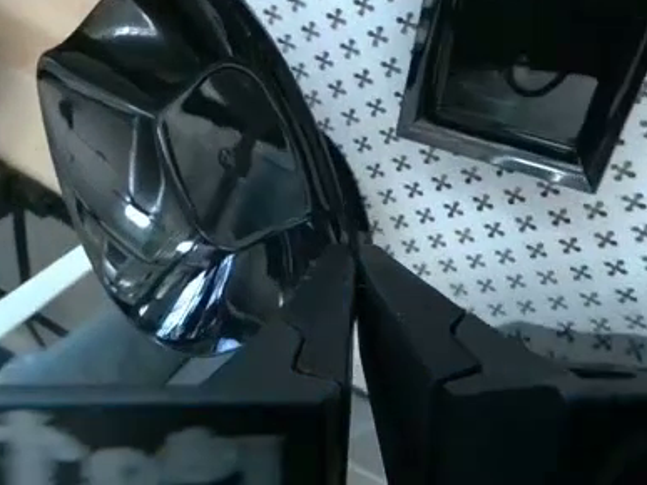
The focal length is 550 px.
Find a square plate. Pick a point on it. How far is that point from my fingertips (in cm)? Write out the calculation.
Where the fingertips would meet: pixel (367, 272), depth ≈ 10.9 cm
Square plate: pixel (544, 22), depth ≈ 15.2 cm
Forward = object depth - fingertip depth = 15.2 - 10.9 = 4.3 cm
Right of the fingertips ≈ 5.4 cm
Down from the fingertips ≈ -6.2 cm
Total distance = sqrt(forward^2 + right^2 + down^2) = sqrt(4.3^2 + 5.4^2 + (-6.2)^2) = 9.3 cm
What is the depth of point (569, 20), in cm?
14.7
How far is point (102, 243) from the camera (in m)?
0.152
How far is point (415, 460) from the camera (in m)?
0.071
